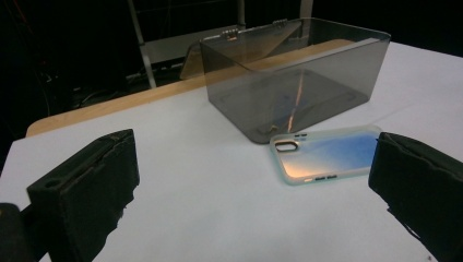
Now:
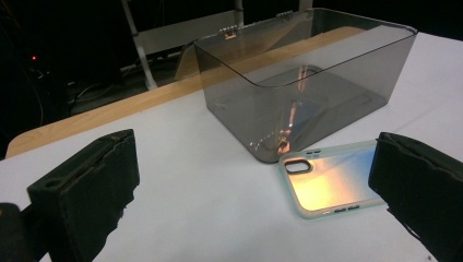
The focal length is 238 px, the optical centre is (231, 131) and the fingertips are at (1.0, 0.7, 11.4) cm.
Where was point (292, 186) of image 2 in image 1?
[281, 160]
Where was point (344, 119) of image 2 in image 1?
[330, 111]
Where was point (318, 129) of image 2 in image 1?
[306, 119]
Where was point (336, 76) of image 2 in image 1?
[326, 78]
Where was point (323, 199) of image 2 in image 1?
[306, 170]
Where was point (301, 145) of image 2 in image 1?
[290, 130]
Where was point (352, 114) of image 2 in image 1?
[336, 106]
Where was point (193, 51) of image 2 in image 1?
[198, 48]
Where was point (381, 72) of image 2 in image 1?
[362, 73]
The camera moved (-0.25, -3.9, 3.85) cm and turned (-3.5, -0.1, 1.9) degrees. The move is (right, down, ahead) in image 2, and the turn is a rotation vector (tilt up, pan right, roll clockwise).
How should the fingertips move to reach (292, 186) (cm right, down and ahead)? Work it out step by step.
In image 1: (281, 160)
Lens distortion: small
Corrected for the turn = (281, 160) rotated by (3.5, 0.1, -1.9) degrees = (282, 144)
Disparity in y = 144 − 186 = -42 px
Pixels from centre = 144 − 131 = 13 px
Depth = (focal length × move down − pixels from centre × move ahead) / disparity = (238 × (-3.9) − 13 × 3.85) / (-42) = (-928.2 − 50.05) / (-42) = -978.25 / (-42) = 23.3 cm
Right of the camera = (x − centre x) × depth / focal length = (292 − 231) × 23.3 / 238 = 6.0 cm
Down from the camera = (y − centre y) × depth / focal length = (186 − 131) × 23.3 / 238 = 5.4 cm
Offset = (right, down, depth) − fingertips = (6.0, 5.4, 23.3) − (1.0, 0.7, 11.4) = (5.0, 4.7, 11.9) cm
Would the fingertips close on that exact spot? no
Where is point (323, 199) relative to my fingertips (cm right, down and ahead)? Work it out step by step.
In image 1: (306, 170)
Lens distortion: small
Corrected for the turn = (306, 170) rotated by (3.5, 0.1, -1.9) degrees = (307, 153)
Disparity in y = 153 − 199 = -46 px
Pixels from centre = 153 − 131 = 22 px
Depth = (focal length × move down − pixels from centre × move ahead) / disparity = (238 × (-3.9) − 22 × 3.85) / (-46) = (-928.2 − 84.7) / (-46) = -1012.9 / (-46) = 22.0 cm
Right of the camera = (x − centre x) × depth / focal length = (323 − 231) × 22.0 / 238 = 8.5 cm
Down from the camera = (y − centre y) × depth / focal length = (199 − 131) × 22.0 / 238 = 6.3 cm
Offset = (right, down, depth) − fingertips = (8.5, 6.3, 22.0) − (1.0, 0.7, 11.4) = (7.5, 5.6, 10.6) cm
Would the fingertips close on that exact spot? no
